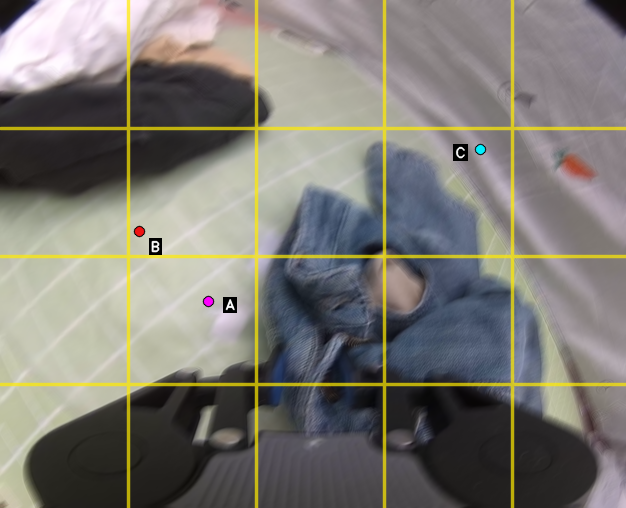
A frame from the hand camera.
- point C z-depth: 335 millimeters.
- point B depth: 196 millimeters.
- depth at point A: 197 millimeters.
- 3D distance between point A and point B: 84 millimeters.
